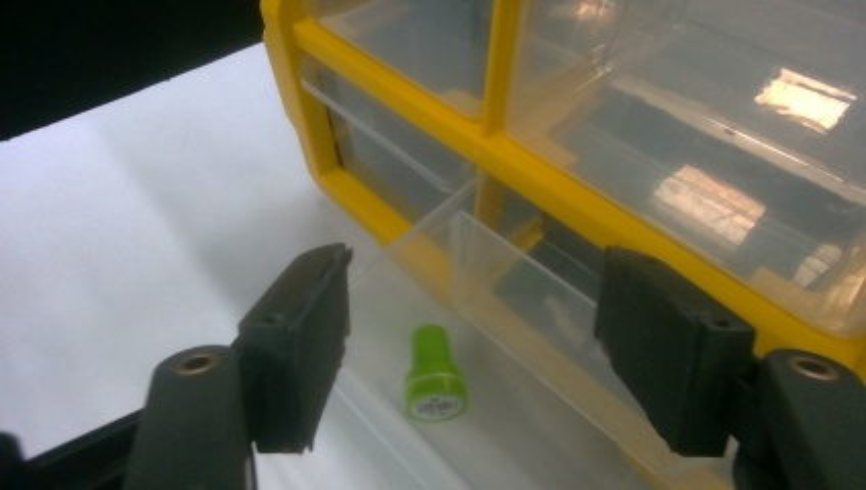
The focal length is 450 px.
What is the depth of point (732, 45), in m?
0.10
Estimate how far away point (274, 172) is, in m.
0.32
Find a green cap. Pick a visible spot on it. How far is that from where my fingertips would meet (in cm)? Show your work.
Where the fingertips would meet: at (467, 270), depth ≈ 11.2 cm
Green cap: at (438, 399), depth ≈ 18.3 cm
Forward = object depth − fingertip depth = 18.3 − 11.2 = 7.1 cm
Right of the fingertips ≈ -0.6 cm
Down from the fingertips ≈ 5.7 cm
Straight-line distance = √(forward² + right² + down²) = √(7.1² + (-0.6)² + 5.7²) = 9.1 cm
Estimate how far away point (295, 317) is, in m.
0.07
